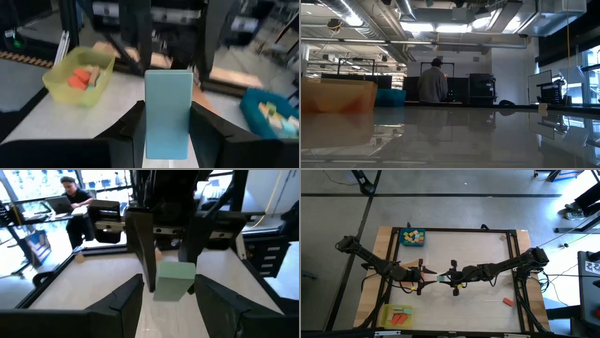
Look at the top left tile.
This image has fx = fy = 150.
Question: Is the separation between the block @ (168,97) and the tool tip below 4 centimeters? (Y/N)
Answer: Y

